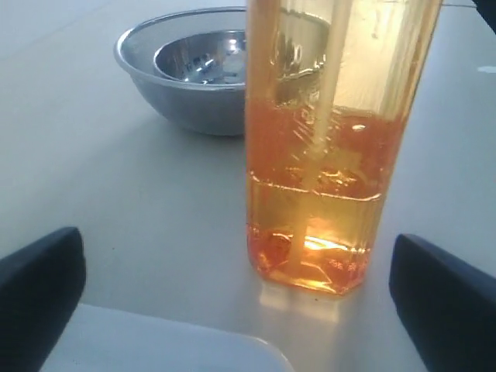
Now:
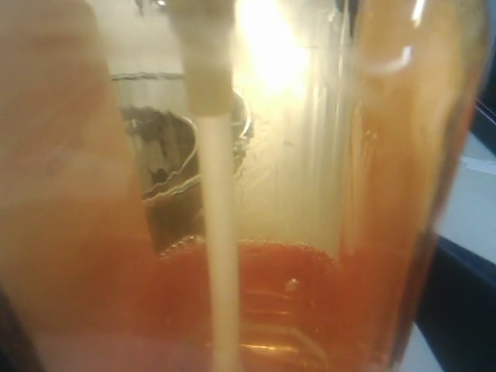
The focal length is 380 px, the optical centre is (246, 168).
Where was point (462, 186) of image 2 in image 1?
out of view
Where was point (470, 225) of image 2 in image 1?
out of view
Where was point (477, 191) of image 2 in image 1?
out of view
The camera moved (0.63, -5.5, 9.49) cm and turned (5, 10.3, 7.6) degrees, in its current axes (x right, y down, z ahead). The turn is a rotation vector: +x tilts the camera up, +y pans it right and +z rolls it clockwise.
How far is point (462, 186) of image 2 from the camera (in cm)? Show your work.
Same point in image 1: out of view, so can't triangulate
Estimated depth ≈ 32.1 cm
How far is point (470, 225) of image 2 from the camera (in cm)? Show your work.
Same point in image 1: out of view, so can't triangulate
Estimated depth ≈ 28.3 cm
